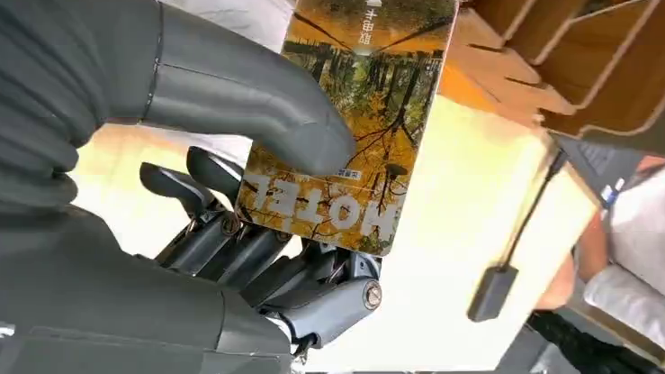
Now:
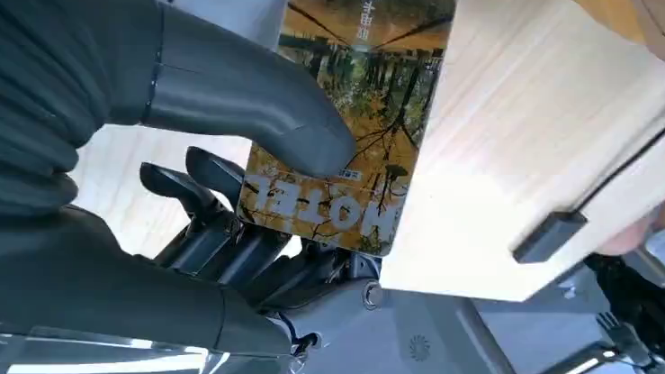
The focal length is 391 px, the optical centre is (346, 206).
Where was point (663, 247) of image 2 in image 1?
[597, 294]
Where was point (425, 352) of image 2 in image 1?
out of view
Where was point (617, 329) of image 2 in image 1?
out of view
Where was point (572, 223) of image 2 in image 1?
[506, 274]
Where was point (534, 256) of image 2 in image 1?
[486, 313]
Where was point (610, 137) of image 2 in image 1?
[509, 194]
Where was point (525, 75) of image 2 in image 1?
[428, 151]
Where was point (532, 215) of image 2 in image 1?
[472, 273]
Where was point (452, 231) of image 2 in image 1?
[407, 298]
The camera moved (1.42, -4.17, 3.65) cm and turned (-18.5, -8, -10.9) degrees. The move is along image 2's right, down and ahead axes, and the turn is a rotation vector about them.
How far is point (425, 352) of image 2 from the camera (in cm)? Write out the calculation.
In image 1: out of view, so can't triangulate
Estimated depth ~ 140.6 cm
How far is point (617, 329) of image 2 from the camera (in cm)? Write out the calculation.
In image 1: out of view, so can't triangulate
Estimated depth ~ 163.3 cm
